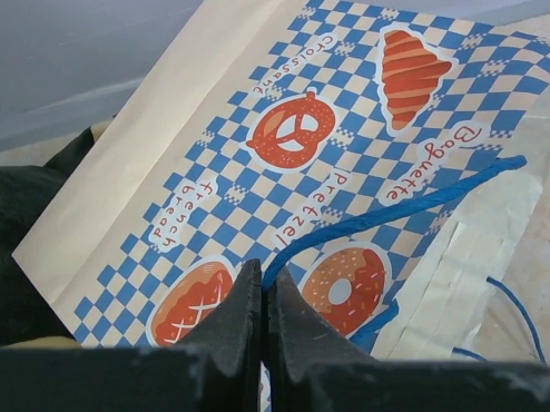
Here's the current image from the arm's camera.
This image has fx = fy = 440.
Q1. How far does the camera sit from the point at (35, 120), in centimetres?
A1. 51.1 cm

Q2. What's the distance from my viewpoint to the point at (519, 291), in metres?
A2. 0.406 m

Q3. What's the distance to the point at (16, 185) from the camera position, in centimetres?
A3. 35.9 cm

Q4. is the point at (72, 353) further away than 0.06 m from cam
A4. Nope

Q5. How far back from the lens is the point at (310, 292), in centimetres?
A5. 20.1 cm

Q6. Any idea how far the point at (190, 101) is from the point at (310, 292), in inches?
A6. 6.6 in

